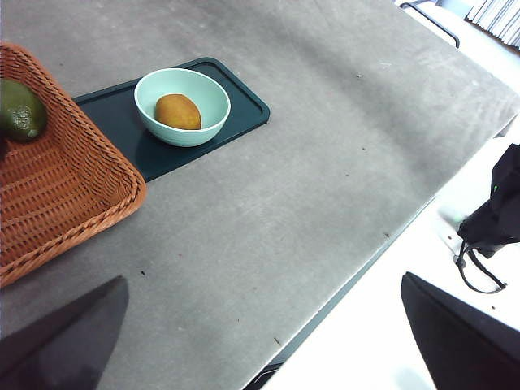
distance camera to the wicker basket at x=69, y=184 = 42.1 centimeters
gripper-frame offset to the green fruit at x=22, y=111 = left 26.7 centimeters, up 1.5 centimeters, forward 30.6 centimeters
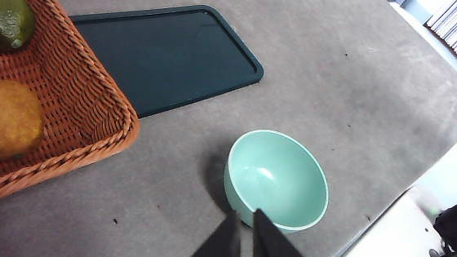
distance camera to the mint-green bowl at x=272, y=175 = 44.9 centimeters
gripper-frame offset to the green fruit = left 23.2 centimeters, up 5.0 centimeters, forward 26.7 centimeters
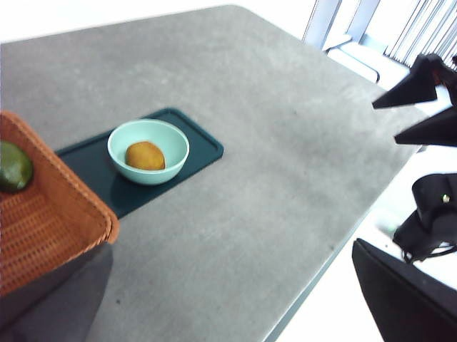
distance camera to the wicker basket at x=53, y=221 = 43.3 centimeters
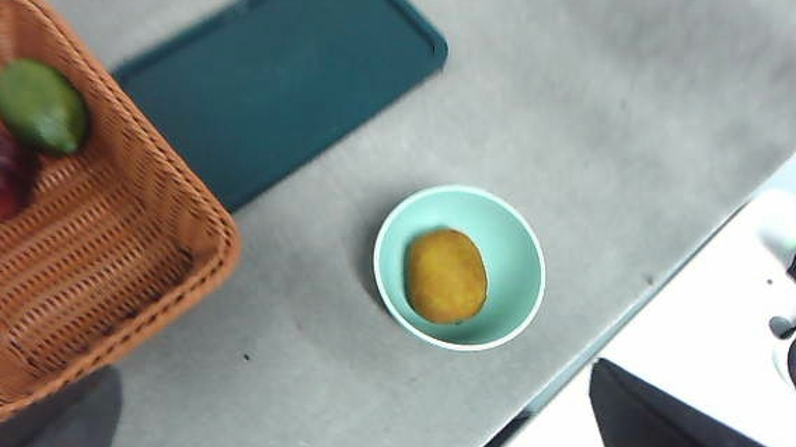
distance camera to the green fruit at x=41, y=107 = 45.3 centimeters
